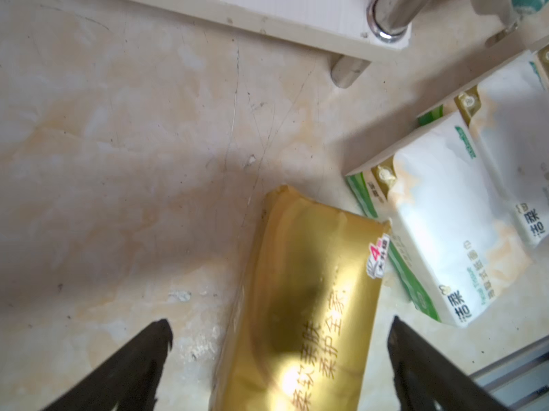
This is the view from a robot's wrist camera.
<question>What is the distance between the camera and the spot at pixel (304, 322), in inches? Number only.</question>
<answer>4.9</answer>
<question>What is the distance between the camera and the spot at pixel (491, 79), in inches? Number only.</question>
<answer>7.3</answer>
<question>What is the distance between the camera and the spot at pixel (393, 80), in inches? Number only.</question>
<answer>9.1</answer>
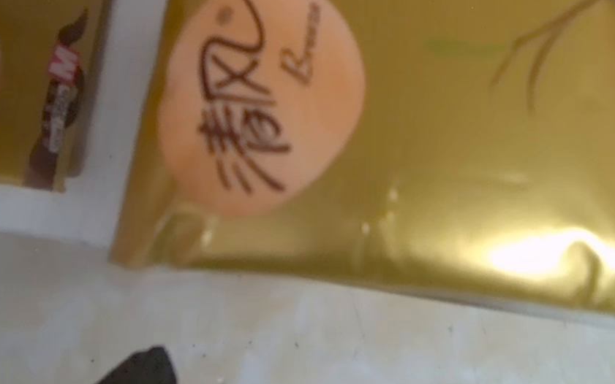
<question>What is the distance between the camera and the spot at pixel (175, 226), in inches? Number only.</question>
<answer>2.8</answer>
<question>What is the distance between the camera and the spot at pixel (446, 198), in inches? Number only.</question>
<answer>2.4</answer>
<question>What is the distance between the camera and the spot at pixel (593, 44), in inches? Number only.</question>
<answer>2.3</answer>
